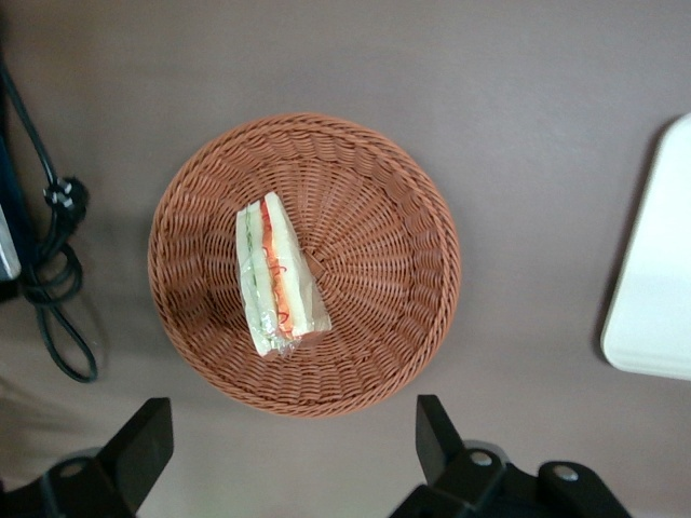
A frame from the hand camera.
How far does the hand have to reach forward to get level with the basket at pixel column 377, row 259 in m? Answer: The fingertips would come level with the basket after a forward move of 0.265 m.
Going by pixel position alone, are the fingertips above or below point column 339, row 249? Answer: In the picture, the fingertips are below point column 339, row 249.
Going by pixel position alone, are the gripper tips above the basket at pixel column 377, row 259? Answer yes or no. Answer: No.
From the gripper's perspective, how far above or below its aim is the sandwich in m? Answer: In the gripper frame, the vertical correction needed to align with the sandwich is 0.011 m up.
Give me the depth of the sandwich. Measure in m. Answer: Seen from the camera, the sandwich lies at a depth of 0.353 m.
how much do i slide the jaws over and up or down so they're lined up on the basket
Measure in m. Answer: To aim the arm at the basket, jog it 0.043 m to the right and 0.014 m up.
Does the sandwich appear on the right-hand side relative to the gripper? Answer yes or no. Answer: No.
